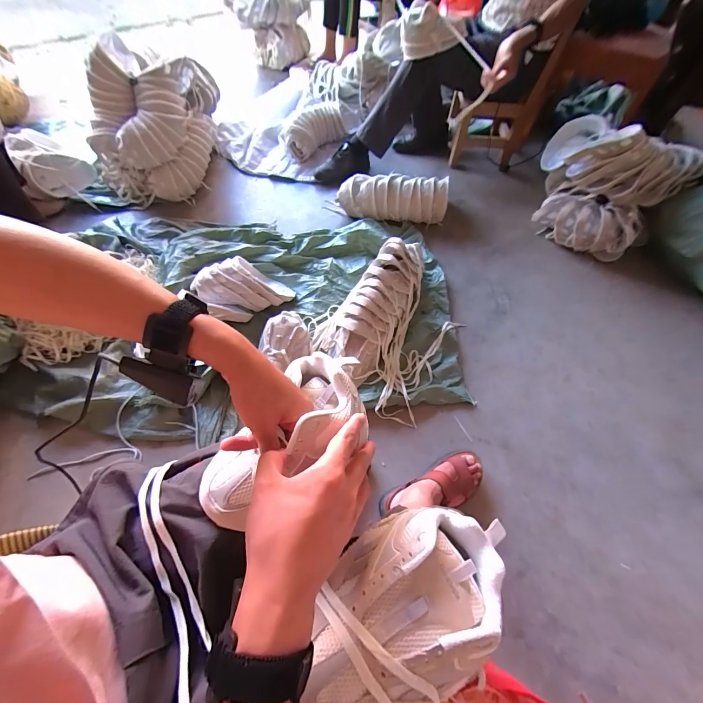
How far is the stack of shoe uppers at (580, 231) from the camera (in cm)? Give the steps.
Edges: (535, 211), (636, 239)
Actual size ≈ 37.5 cm
Size in pixels = √((636 - 535)² + (239 - 211)²) = 105 px
Focal length ≈ 320 px
Depth = focal length · actual size / size in pixels = 320 · 37.5 / 105 = 114.3 cm
